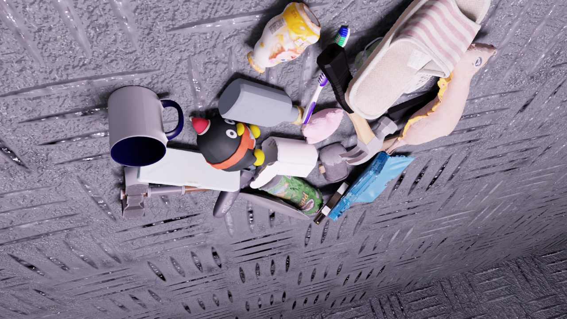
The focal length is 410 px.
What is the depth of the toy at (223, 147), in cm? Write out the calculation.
Edges: (195, 131), (260, 131)
True size parallel to the image plane ≈ 11.4 cm
Apparent size = 260 − 195 = 65 px
Distance from the camera = focal length × true size ÷ apparent size = 410 × 11.4 ÷ 65 = 71.9 cm
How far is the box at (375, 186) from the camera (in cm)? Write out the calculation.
Edges: (397, 155), (333, 220)
True size parallel to the image plane ≈ 24.0 cm
Apparent size = √((397 − 333)² + (220 − 155)²) = 91 px
Distance from the camera = focal length × true size ÷ apparent size = 410 × 24.0 ÷ 91 = 108.1 cm
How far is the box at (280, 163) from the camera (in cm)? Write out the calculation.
Edges: (250, 186), (315, 148)
True size parallel to the image plane ≈ 15.0 cm
Apparent size = √((315 − 250)² + (186 − 148)²) = 75 px
Distance from the camera = focal length × true size ÷ apparent size = 410 × 15.0 ÷ 75 = 82.0 cm
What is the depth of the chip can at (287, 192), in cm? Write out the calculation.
Edges: (271, 179), (321, 206)
True size parallel to the image plane ≈ 13.4 cm
Apparent size = √((321 − 271)² + (206 − 179)²) = 57 px
Distance from the camera = focal length × true size ÷ apparent size = 410 × 13.4 ÷ 57 = 96.4 cm
